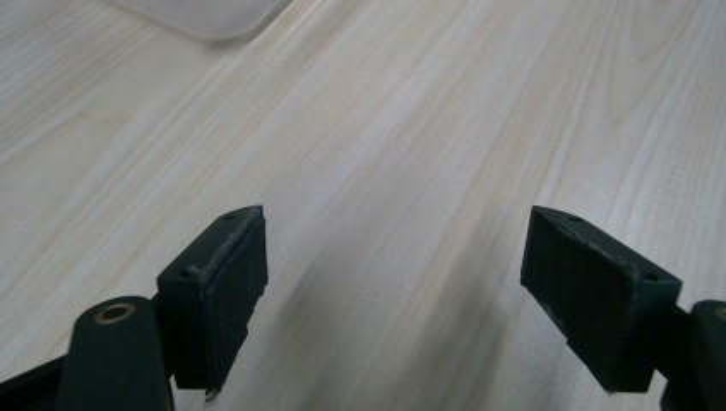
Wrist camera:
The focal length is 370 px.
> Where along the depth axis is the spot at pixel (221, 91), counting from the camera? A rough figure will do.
16 centimeters
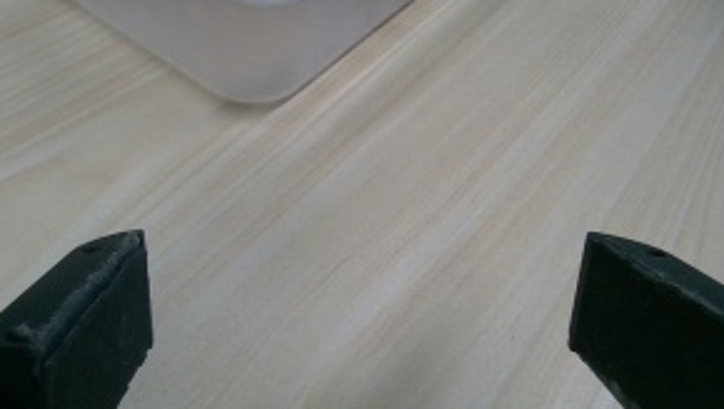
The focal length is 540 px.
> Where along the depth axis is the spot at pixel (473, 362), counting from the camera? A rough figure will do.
16 centimeters
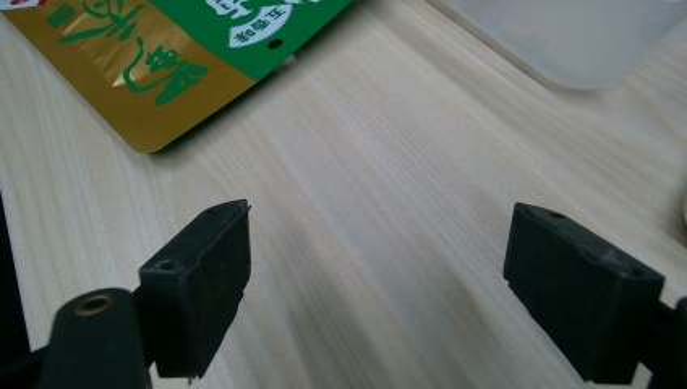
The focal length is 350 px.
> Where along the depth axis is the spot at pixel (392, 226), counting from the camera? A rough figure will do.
13 centimeters
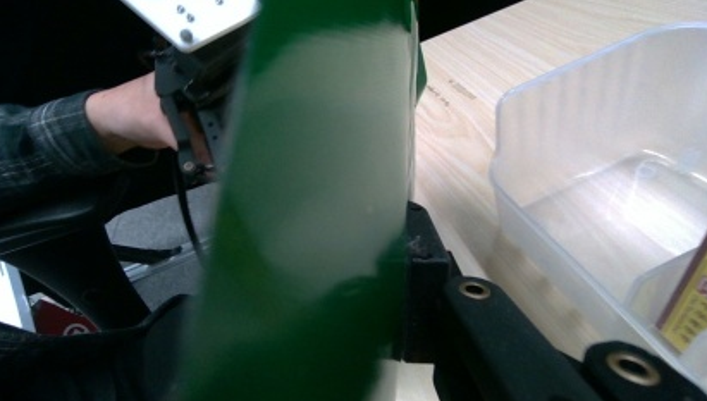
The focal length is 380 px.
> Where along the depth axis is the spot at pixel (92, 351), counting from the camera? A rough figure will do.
34 centimeters
